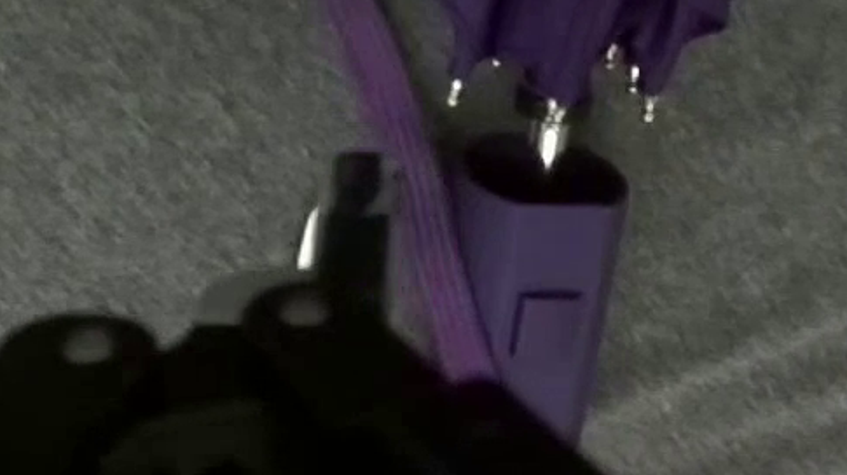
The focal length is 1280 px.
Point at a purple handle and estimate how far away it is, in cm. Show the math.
Pixel: (538, 219)
Edge pixels: (467, 273), (608, 299)
Size in the image = √((608 - 467)² + (299 - 273)²) = 143 px
Real size ≈ 3.1 cm
Distance from the camera = focal length · real size / size in the image = 1280 · 3.1 / 143 = 27.7 cm
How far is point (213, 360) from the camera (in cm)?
11.7
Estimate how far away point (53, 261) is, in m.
0.29
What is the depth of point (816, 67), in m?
0.30
